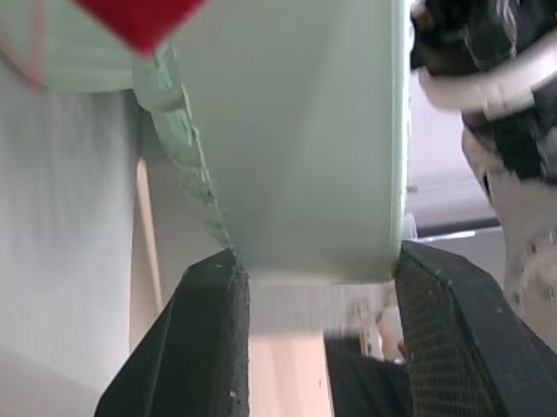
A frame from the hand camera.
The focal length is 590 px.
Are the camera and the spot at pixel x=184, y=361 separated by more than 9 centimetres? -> Nope
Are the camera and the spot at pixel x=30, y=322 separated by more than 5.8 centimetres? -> Yep
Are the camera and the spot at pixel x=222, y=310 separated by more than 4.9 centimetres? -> Yep
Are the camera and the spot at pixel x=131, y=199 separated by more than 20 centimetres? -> Nope
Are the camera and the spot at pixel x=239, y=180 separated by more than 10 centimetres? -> Nope
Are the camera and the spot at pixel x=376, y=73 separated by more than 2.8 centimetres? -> Yep
